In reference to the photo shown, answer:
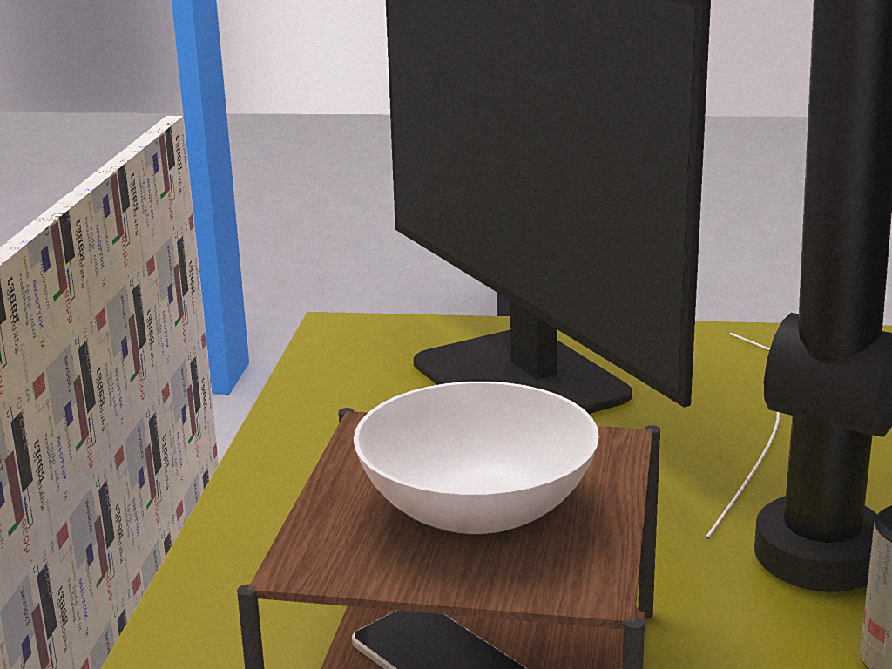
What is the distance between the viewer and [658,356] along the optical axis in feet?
4.067

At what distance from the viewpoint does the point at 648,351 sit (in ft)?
4.107

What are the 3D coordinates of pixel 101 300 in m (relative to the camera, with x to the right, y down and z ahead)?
(-0.351, -0.034, 1.390)

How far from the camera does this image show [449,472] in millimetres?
957

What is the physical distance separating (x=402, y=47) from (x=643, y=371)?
53.0cm

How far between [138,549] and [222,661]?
0.502 m

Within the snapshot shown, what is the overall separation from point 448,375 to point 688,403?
0.343m

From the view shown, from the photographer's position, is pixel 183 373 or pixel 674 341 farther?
pixel 183 373

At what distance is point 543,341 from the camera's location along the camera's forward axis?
1459 millimetres

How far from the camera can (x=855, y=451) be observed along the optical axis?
1.082 meters

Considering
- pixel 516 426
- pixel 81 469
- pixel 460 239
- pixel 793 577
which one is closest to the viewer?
pixel 516 426

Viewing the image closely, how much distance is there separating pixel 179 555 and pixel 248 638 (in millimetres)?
357

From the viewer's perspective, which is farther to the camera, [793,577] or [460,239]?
[460,239]

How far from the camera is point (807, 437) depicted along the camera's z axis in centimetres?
108.9

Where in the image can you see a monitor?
(557, 181)

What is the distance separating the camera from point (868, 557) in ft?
3.605

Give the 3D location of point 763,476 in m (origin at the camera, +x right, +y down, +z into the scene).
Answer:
(0.299, 0.134, 1.286)

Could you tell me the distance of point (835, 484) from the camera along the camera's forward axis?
3.580ft
